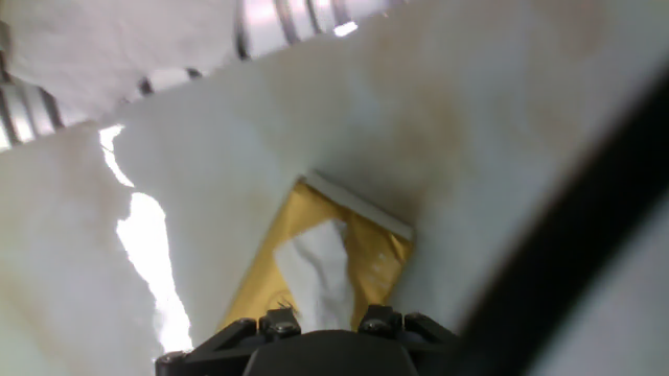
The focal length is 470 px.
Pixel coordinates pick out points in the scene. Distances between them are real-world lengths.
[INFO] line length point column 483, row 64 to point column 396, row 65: 0.06 metres
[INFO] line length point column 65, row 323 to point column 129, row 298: 0.06 metres
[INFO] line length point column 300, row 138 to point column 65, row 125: 0.19 metres
